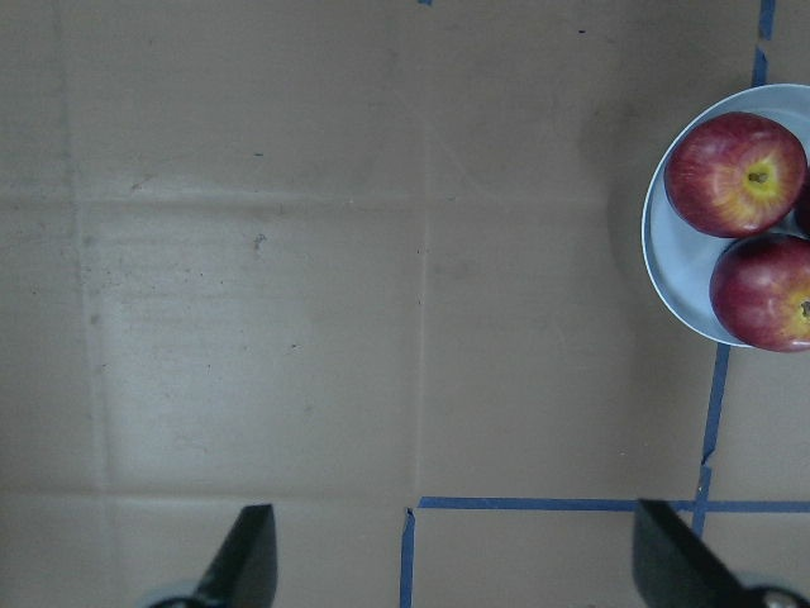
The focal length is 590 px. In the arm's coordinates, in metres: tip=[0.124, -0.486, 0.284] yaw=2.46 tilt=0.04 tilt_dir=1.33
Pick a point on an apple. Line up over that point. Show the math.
Apple: at (735, 174)
Going straight down, the gripper lands at: (420, 330)
Offset right in the image ≈ 0.190 m
Offset up in the image ≈ 0.105 m
Image right, in the arm's axes = (cos(yaw), sin(yaw)) = (cos(2.46), sin(2.46)) = (-0.777, 0.630)
Image up, in the arm's axes = (-sin(yaw), cos(yaw)) = (-0.630, -0.777)
Move = offset right × image right + offset up × image up = 0.190 × (-0.777, 0.630) + 0.105 × (-0.630, -0.777) = (-0.214, 0.038) m
Target = tip + move = (0.124, -0.486) + (-0.214, 0.038) = (-0.090, -0.448) m
Distance to move = √((-0.214)² + 0.038²) = 0.217 m
Already lined up (within 0.02 m)? 0.217 ≥ 0.02, so no
